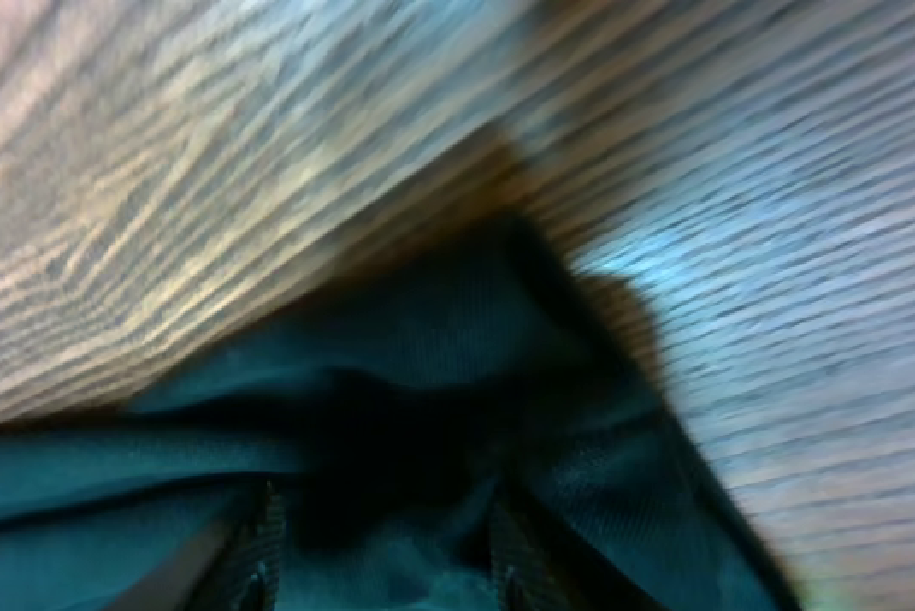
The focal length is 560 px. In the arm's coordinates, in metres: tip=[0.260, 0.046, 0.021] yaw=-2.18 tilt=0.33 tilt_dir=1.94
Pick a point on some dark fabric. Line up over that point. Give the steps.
Dark fabric: pixel (435, 387)
Where the gripper would land: (405, 400)
Gap right in the picture ≈ 0.005 m
Gap up in the picture ≈ 0.005 m
Picture right, in the arm's axes = (cos(yaw), sin(yaw)) = (cos(-2.18), sin(-2.18)) = (-0.572, -0.820)
Picture up, in the arm's axes = (-sin(yaw), cos(yaw)) = (0.820, -0.572)
Move = gap right * picture right + gap up * picture up = 0.005 * (-0.572, -0.820) + 0.005 * (0.820, -0.572) = (0.001, -0.007) m
Target = tip + move = (0.260, 0.046) + (0.001, -0.007) = (0.261, 0.039) m
Length of the move = sqrt(0.001^2 + (-0.007)^2) = 0.007 m
Already lined up (within 0.02 m)? 0.007 < 0.02, so yes
